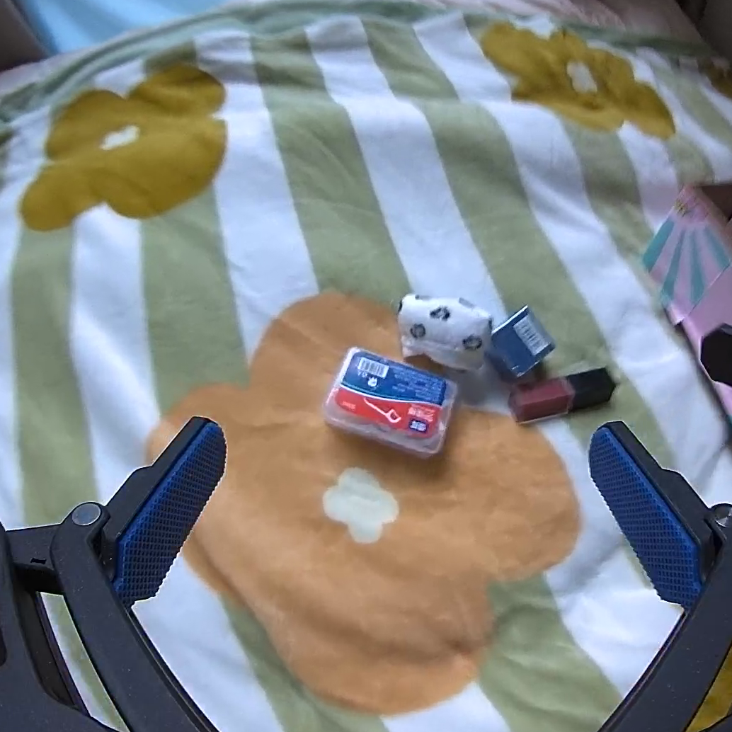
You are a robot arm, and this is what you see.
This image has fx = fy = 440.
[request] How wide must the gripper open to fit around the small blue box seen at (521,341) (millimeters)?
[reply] 46 millimeters or so.
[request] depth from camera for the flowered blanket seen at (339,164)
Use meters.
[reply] 0.372 meters.
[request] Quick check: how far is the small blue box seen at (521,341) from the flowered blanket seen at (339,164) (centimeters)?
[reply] roughly 21.8 centimeters
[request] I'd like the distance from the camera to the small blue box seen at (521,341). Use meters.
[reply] Looks like 0.303 meters.
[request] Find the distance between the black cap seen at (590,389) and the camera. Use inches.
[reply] That's 11.8 inches.
